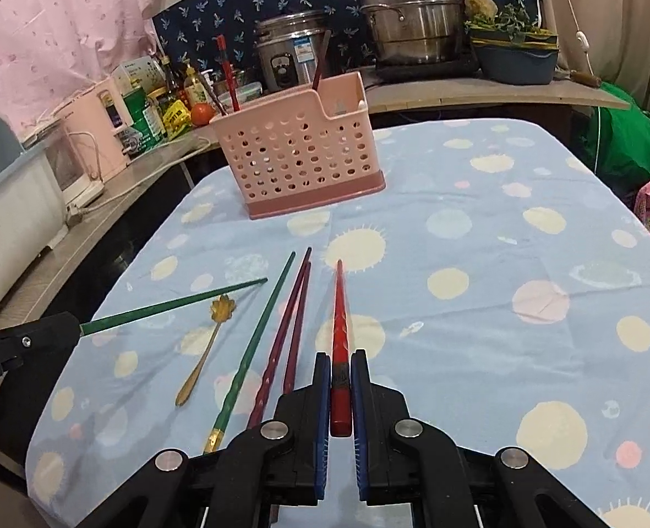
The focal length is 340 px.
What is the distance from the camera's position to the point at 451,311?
0.245m

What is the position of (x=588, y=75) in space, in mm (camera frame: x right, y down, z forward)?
(694, -523, 601)

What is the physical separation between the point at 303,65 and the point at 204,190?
1.738 feet

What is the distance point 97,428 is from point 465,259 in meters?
0.377

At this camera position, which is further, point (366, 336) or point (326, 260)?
point (326, 260)

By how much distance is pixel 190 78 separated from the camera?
1.015m

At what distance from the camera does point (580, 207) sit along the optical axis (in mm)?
292

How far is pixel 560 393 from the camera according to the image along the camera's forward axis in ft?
0.546

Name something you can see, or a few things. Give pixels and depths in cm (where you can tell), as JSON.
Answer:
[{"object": "red chopstick", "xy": [339, 318]}, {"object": "gold spoon", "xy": [207, 345], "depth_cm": 29.1}]

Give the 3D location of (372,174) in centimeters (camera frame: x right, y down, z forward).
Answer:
(5.8, -11.1, 40.8)

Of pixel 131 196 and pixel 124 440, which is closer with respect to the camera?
pixel 124 440

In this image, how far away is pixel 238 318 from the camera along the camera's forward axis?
1.011 ft

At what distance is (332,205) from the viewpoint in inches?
16.31

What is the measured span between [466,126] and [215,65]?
3.611 feet

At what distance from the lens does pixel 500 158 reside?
0.414 metres

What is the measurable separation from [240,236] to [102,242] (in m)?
0.415

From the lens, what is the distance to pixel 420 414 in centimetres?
19.1

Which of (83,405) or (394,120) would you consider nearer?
(83,405)
